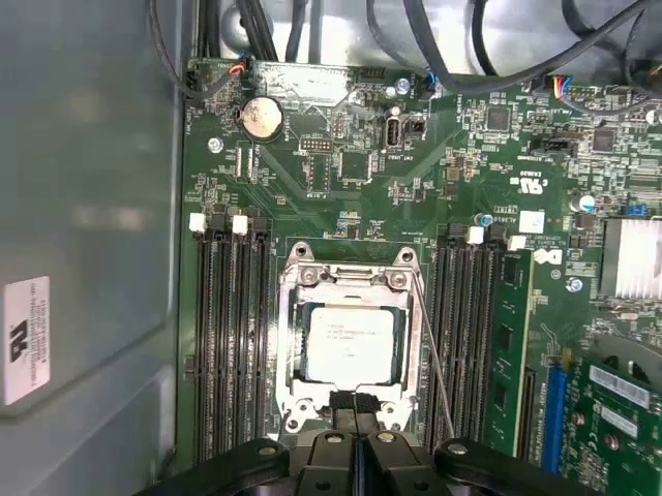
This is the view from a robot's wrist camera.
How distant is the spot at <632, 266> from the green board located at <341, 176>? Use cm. 16.2 centimeters.
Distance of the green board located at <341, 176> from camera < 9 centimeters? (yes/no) No.
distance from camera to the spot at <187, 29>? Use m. 0.214 meters.
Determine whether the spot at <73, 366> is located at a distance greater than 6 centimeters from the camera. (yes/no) Yes.
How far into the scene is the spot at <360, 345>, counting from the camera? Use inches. 8.4 inches.
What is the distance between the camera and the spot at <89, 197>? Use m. 0.132 meters.
